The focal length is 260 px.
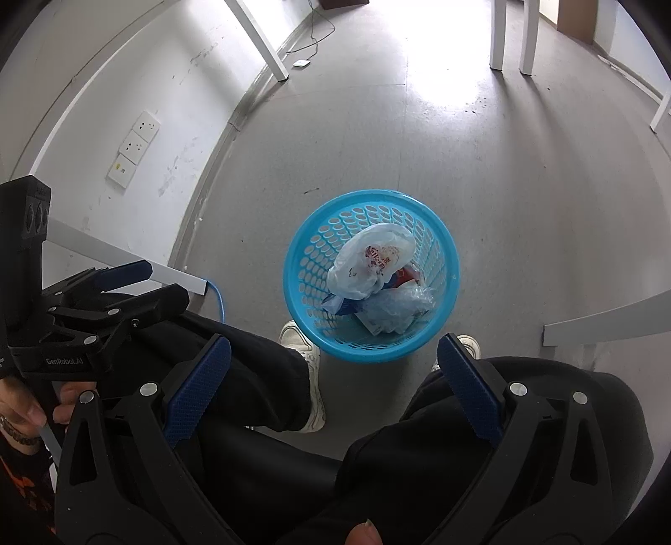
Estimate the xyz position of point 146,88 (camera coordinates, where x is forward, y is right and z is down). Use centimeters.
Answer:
(50.9, -60.6, -56.8)

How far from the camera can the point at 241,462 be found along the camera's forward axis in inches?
6.57

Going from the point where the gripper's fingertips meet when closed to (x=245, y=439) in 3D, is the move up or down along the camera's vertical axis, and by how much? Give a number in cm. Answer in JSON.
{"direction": "down", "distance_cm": 13.6}

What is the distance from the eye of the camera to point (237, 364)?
0.325 m

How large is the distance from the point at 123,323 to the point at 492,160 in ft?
2.729

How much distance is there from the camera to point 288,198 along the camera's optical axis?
30.36 inches

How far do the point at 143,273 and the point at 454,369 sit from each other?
0.245 m

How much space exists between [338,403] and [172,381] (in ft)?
1.831

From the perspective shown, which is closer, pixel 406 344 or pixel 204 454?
pixel 204 454

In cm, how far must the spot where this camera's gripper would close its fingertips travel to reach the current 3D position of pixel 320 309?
33.8

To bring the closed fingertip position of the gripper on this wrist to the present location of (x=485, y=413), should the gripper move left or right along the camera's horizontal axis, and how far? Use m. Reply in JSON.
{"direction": "right", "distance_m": 0.049}

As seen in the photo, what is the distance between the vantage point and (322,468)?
0.592ft

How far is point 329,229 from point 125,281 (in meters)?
0.347

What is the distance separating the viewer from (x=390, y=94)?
0.792m

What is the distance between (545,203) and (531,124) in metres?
0.334

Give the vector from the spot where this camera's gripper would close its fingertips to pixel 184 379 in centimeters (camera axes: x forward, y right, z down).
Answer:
(-5.4, -5.5, 0.5)

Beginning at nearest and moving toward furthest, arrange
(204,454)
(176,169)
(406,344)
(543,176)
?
(204,454)
(406,344)
(543,176)
(176,169)

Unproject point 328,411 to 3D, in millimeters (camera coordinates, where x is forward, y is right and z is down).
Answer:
(547, -14, 350)

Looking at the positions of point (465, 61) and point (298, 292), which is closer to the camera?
point (298, 292)

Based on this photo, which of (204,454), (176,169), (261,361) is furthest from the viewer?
(176,169)

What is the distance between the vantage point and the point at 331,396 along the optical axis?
0.557m

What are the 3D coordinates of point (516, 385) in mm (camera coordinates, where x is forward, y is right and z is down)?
(63, 61, 40)

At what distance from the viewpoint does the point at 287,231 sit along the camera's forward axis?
735 millimetres

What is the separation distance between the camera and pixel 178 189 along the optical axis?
0.767 meters

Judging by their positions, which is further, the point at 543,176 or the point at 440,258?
the point at 543,176

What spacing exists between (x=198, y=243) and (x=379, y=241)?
713 mm

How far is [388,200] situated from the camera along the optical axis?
400 millimetres
